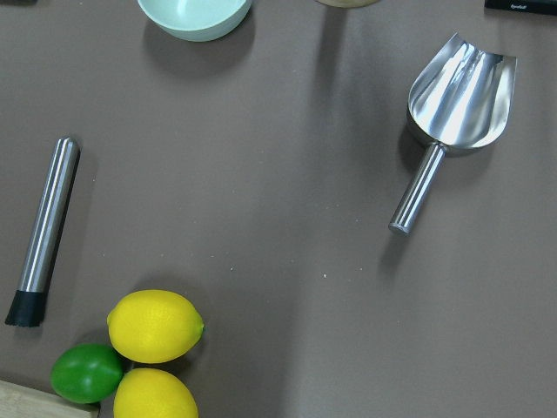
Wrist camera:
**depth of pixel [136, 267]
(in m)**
Around 0.431 m.

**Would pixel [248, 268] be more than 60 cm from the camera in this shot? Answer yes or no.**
No.

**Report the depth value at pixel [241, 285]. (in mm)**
Around 418 mm.

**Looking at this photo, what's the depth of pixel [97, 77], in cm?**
Around 48.1 cm.

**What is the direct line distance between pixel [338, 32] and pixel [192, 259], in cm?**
Around 30.5 cm.

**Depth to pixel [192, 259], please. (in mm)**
Around 427 mm.

